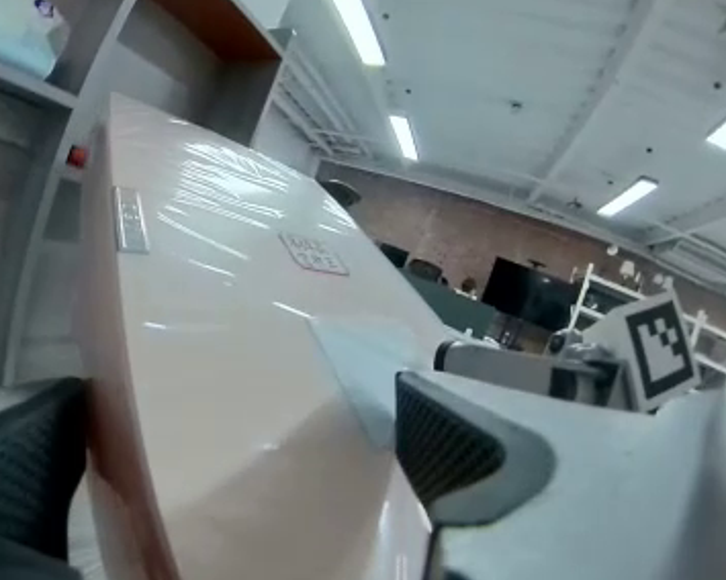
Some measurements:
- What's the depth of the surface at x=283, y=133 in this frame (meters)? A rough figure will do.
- 4.09 meters.
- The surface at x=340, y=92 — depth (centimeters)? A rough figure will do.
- 333 centimeters.
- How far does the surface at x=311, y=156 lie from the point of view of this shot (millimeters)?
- 4975 millimeters.
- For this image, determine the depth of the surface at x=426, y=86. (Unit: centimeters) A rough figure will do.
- 286 centimeters.
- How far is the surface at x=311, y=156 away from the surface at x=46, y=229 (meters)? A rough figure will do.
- 5.24 meters.
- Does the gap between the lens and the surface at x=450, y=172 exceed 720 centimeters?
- No.
